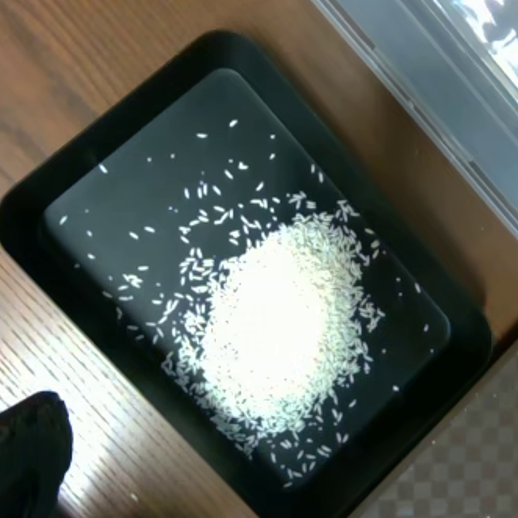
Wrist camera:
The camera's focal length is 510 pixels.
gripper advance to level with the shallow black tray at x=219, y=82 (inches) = 10.9
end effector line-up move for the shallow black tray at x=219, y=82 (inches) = 1.9 to the left / 0.7 up
